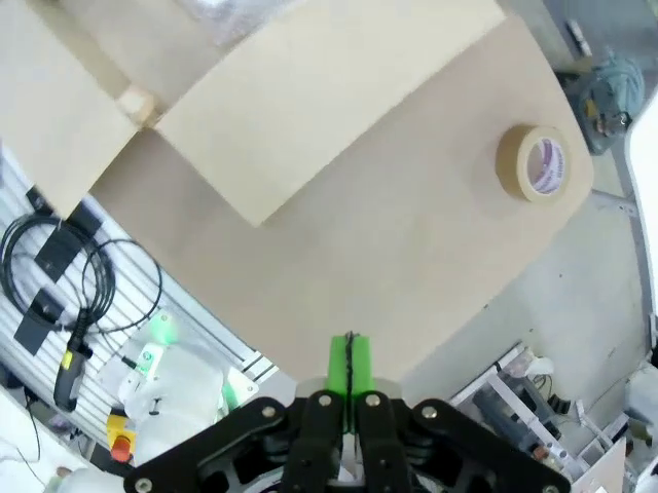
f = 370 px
What's the distance from my viewpoint to the tape roll seen at [541, 164]?
A. 48 centimeters
B. 74 centimeters
A

Depth estimate for pixel [57, 358], please.
A. 30 centimeters
B. 56 centimeters
C. 16 centimeters
B

whats closer to the camera pixel [326, 126] or pixel [458, 355]
A. pixel [326, 126]
B. pixel [458, 355]
A

Say which is nearer to the lens: pixel [536, 401] or pixel [513, 126].
A. pixel [536, 401]
B. pixel [513, 126]
B

How far is pixel [268, 425] from where the picture was taken?
A. 5 centimeters
B. 10 centimeters
B

